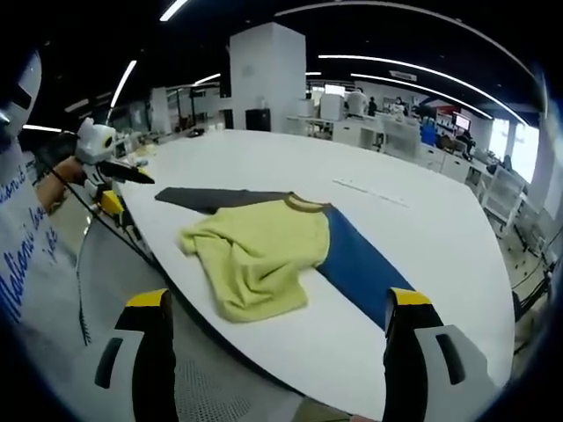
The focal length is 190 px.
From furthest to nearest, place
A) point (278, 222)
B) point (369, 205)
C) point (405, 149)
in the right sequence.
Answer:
1. point (405, 149)
2. point (369, 205)
3. point (278, 222)

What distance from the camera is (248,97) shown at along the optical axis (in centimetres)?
279.4

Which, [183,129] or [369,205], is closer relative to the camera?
[369,205]

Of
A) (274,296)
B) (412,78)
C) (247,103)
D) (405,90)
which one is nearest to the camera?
(274,296)

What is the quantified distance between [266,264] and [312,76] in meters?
6.915

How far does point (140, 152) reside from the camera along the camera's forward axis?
111.1cm

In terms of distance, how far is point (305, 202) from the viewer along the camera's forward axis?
0.508 metres

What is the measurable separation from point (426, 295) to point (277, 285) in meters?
0.285

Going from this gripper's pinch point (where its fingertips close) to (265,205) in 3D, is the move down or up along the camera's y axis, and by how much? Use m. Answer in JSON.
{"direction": "up", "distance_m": 0.072}

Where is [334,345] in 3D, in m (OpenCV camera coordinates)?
(0.078, 0.190, 0.203)

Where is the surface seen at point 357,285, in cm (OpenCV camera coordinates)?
(13.7, 12.9, 28.6)

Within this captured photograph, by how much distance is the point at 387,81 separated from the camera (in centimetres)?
428.4

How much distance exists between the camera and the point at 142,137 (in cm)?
452.5

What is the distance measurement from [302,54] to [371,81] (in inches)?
143.37

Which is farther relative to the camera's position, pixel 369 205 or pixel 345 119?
pixel 345 119

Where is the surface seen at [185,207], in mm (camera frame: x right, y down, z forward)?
(-279, -11, 505)

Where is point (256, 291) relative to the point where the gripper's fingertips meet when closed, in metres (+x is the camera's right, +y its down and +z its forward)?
(-0.046, 0.067, 0.137)

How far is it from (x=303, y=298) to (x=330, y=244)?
135 millimetres

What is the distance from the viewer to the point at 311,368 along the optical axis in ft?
0.583

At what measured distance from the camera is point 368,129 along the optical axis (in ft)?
6.624

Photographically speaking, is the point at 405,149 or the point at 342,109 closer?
the point at 405,149

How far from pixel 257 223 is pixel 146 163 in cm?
97.3

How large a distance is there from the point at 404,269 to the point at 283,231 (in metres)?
0.276

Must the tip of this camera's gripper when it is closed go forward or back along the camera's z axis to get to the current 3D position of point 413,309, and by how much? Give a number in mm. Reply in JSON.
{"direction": "back", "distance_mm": 63}

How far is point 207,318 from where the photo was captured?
24.1 centimetres

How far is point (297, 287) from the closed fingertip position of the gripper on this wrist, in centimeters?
17.2

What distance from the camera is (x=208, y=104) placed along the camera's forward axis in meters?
5.065
